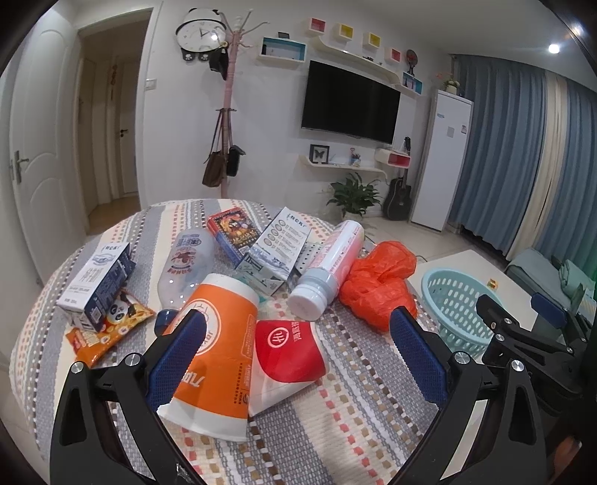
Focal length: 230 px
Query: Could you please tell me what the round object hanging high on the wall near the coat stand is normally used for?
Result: Telling the time
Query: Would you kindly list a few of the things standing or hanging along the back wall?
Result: Clock, coat stand, television, shelves, plant, guitar, white cabinet
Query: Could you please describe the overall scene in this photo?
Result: A round table with a patterned, striped cloth stands in a bright living room, holding cups, boxes, a bottle and other packaging. Behind it are a wall-mounted television, small shelves, a coat stand and a tall white cabinet. Blue curtains hang on the right, and a white door stands open on the left.
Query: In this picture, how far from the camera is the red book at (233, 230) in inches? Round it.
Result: 12 inches
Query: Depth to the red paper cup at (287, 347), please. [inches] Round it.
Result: 7 inches
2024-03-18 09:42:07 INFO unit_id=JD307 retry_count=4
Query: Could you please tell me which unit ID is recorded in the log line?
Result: The unit ID recorded in the log line is JD307.
